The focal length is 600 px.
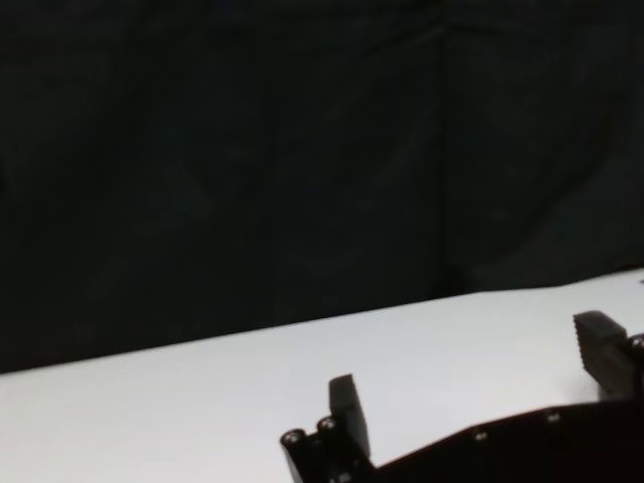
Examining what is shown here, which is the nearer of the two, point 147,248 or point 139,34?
point 139,34

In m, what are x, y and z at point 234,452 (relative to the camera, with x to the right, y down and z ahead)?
(-0.058, 0.123, 0.373)

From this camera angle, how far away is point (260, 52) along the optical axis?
477 millimetres

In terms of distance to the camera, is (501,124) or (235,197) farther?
(501,124)

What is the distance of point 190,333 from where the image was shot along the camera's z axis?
0.55m

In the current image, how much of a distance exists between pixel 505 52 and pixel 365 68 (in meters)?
0.13

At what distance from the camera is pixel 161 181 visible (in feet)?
1.62

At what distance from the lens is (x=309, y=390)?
441 millimetres

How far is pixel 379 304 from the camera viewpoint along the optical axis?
59.3 centimetres

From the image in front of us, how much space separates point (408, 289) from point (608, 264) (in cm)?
20.5

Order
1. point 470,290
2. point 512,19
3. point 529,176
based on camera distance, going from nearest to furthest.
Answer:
point 512,19 → point 529,176 → point 470,290

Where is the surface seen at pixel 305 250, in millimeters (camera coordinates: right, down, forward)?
(-22, -2, 549)

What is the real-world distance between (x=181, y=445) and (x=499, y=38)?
0.42 m

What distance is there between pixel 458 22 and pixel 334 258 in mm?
233

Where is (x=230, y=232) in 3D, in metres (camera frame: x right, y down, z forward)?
(-0.085, -0.017, 0.523)

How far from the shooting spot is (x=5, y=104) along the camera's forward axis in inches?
17.46

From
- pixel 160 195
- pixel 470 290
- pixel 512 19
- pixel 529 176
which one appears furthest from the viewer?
pixel 470 290

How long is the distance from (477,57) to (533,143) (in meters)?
0.10

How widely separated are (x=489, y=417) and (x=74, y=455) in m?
0.26

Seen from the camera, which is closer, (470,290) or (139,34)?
(139,34)

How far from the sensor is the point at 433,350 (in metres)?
0.48

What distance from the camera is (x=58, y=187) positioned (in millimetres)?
473

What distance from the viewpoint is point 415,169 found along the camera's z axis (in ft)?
1.85
